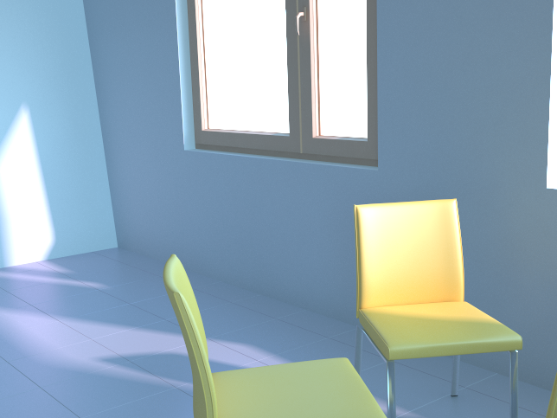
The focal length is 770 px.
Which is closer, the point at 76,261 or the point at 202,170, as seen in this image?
the point at 202,170

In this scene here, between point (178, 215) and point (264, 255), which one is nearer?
point (264, 255)

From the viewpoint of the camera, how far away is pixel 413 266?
254 cm

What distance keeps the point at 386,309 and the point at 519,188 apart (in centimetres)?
66

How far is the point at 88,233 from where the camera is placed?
16.5 feet

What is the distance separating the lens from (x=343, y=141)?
342 cm

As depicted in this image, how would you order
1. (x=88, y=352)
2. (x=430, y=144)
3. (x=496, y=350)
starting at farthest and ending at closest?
(x=88, y=352) > (x=430, y=144) > (x=496, y=350)

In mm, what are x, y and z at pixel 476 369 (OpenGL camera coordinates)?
(748, -605, -2938)

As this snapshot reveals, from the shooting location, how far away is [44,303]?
3922mm

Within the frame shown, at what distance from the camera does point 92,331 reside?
3465 mm

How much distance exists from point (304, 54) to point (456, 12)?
885 mm

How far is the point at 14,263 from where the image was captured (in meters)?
4.73

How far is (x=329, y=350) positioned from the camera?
317cm

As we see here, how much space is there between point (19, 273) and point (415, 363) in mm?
2621

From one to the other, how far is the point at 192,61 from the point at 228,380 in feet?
8.63

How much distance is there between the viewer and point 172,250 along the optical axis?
4.59 metres

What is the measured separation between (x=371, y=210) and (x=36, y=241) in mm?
2939

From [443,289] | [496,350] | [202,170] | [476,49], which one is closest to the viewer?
[496,350]

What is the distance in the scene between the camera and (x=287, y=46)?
3.61m

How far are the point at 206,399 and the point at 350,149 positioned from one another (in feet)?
6.32

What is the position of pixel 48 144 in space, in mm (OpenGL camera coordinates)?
(-1479, 417, -4852)

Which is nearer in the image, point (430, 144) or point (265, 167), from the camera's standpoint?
point (430, 144)

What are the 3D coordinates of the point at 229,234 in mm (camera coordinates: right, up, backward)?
(-263, -135, -4102)
